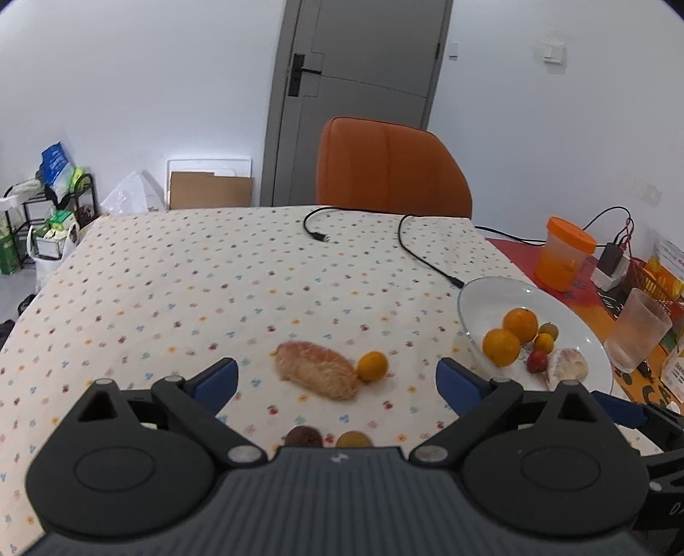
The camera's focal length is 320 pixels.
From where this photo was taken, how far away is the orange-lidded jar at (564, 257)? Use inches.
17.1 in
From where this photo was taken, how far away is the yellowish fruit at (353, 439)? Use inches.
7.3 in
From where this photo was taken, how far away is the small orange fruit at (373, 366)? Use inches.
9.8 in
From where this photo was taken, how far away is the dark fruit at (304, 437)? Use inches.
7.2 in
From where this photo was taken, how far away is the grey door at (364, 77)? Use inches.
55.5 in
